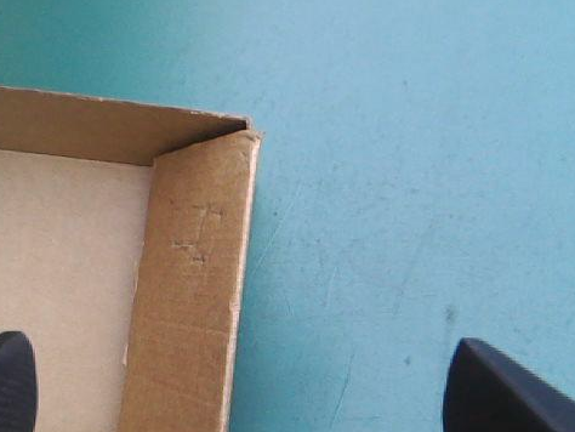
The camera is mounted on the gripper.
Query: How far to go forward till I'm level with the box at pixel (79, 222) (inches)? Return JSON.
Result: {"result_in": 9}
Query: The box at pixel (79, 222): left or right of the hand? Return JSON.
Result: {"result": "left"}
